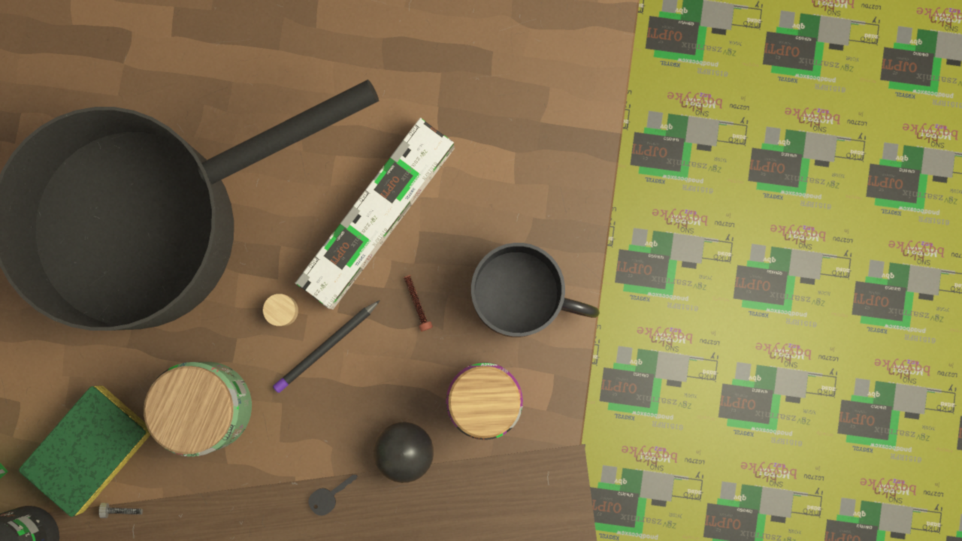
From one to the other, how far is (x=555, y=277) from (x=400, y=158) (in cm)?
18.5

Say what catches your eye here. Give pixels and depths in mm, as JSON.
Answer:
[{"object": "box", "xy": [376, 214], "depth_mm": 1361}, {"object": "bolt", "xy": [108, 510], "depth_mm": 1378}]

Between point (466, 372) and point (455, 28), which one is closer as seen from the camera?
point (466, 372)

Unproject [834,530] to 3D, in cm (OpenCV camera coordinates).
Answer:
(56.3, 41.4, 231.7)

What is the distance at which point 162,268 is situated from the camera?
4.587 ft

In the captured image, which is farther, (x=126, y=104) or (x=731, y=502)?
(x=731, y=502)

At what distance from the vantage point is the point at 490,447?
4.567 ft

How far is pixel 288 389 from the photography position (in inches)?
54.93

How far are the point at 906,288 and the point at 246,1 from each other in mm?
1329

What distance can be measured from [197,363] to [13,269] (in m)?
0.18

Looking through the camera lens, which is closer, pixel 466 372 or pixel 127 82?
pixel 466 372

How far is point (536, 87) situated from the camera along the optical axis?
141.1 cm

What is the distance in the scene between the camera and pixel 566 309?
1.37 meters

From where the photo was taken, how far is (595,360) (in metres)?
2.33

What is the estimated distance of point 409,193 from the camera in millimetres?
1363

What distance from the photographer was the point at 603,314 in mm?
2337

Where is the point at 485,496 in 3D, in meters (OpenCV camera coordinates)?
(0.004, 0.216, 1.388)

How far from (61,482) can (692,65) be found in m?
1.35
